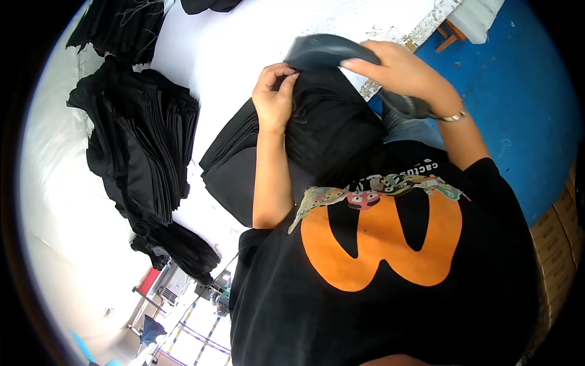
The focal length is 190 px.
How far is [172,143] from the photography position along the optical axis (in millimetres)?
432

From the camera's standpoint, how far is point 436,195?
133mm

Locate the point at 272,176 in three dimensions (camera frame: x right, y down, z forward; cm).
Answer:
(-6.0, -1.2, 32.6)

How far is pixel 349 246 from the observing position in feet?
0.499

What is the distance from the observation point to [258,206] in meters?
0.341

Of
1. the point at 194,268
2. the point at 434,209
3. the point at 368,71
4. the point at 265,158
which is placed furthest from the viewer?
the point at 194,268

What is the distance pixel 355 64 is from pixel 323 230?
0.208 m

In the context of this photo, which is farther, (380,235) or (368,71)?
(368,71)

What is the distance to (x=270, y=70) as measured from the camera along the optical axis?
0.859 ft

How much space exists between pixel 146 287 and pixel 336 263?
15.365ft

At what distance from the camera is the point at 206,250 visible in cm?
105.8

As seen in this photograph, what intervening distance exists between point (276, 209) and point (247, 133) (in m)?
0.185

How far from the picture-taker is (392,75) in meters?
0.188

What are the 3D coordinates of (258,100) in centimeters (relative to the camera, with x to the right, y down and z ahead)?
(-8.0, -14.0, 28.6)

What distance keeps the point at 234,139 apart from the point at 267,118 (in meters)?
0.152

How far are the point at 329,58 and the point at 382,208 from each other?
0.734ft

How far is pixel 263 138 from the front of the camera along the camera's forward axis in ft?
1.053

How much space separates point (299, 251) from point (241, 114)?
13.28 inches

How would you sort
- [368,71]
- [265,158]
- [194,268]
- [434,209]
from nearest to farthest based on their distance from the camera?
[434,209] → [368,71] → [265,158] → [194,268]

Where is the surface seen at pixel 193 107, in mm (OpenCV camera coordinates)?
(-314, -211, 420)

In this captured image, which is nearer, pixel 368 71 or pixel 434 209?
pixel 434 209

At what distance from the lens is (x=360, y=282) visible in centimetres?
14.1
